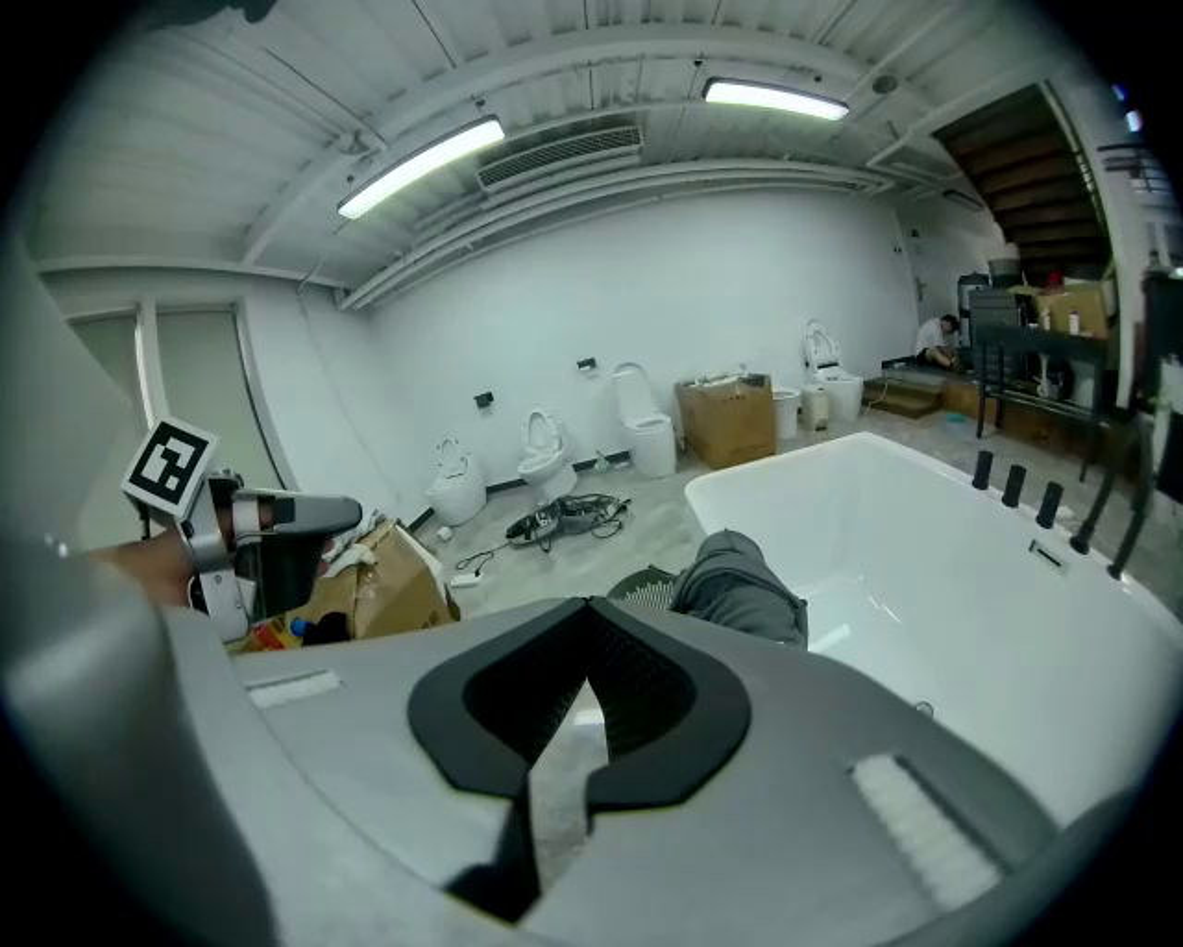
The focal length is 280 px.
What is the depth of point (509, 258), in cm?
230.0
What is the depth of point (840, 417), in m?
2.119
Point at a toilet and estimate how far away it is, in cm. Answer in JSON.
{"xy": [548, 472], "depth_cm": 223.5}
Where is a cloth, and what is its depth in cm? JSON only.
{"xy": [729, 587], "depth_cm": 42.2}
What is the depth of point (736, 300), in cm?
232.3
